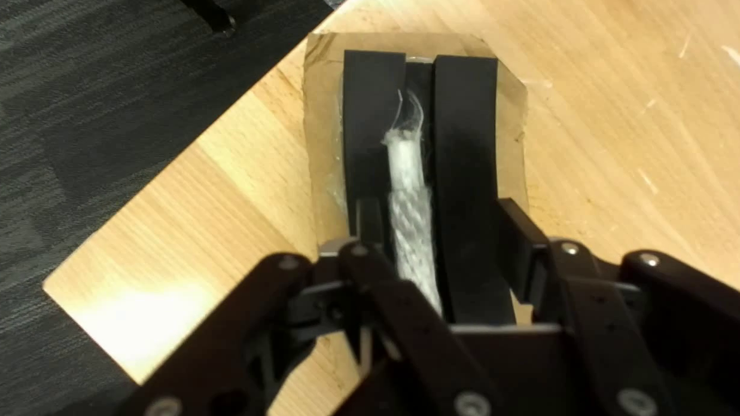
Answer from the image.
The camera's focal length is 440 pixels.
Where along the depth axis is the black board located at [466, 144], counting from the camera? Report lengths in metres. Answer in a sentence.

Its depth is about 0.177 m.

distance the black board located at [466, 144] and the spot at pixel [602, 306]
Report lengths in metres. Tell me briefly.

0.096 m or so.

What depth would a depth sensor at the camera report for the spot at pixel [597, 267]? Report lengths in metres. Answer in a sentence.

That's 0.119 m.

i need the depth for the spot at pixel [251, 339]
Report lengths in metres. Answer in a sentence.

It's about 0.089 m away.

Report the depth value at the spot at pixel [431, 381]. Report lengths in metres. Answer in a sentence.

I'd say 0.071 m.

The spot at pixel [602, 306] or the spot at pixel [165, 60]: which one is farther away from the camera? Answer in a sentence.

The spot at pixel [165, 60] is the more distant one.

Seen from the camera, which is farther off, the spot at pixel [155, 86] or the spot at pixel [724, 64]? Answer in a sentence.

The spot at pixel [155, 86] lies farther out.

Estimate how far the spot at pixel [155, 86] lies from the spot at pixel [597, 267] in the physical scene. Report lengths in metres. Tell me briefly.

About 1.033 m.

